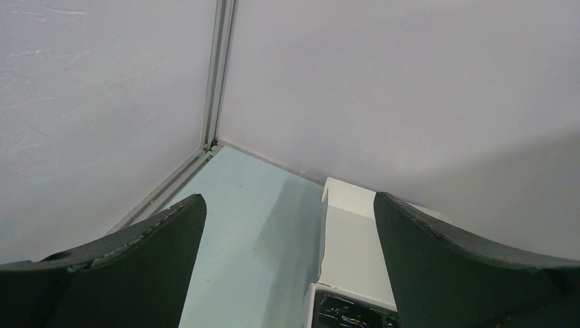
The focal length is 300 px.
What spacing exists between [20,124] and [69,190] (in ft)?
0.410

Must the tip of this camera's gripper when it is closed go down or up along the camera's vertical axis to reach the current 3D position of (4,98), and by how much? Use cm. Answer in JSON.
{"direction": "up", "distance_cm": 8.2}

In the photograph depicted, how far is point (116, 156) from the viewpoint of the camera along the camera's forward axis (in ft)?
1.516

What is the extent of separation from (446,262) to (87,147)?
45.6cm

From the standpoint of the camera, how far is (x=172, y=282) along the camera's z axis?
109mm

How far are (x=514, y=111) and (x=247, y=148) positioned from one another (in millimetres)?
574

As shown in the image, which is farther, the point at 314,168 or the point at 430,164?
the point at 314,168

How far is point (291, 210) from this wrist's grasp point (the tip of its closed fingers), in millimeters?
492

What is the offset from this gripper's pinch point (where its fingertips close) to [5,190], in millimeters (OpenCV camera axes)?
(-308, 10, 166)

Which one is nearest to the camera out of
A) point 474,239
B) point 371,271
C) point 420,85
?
point 474,239

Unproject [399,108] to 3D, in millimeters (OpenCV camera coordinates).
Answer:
(221, -114, 602)

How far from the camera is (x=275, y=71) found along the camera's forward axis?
0.634 metres

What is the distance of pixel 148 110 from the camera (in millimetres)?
495

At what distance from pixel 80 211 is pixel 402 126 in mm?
596

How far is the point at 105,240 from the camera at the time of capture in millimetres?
89

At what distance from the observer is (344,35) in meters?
0.560

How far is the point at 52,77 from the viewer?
0.315m

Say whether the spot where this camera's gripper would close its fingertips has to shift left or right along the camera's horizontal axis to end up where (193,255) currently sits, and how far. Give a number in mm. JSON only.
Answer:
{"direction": "left", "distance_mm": 43}

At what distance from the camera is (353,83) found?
60.1 centimetres

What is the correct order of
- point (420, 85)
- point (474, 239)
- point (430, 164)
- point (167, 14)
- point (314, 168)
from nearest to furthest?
point (474, 239), point (167, 14), point (420, 85), point (430, 164), point (314, 168)

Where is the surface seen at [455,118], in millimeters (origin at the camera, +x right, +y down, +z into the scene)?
(325, -91, 581)

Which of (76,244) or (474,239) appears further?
(76,244)

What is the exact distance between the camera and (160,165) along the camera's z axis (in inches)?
23.72

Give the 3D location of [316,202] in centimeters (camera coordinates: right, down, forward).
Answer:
(5.5, 8.7, 67.5)

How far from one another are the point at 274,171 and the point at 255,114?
0.477 feet

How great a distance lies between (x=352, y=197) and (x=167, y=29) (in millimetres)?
465

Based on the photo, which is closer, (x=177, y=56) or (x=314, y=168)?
(x=177, y=56)
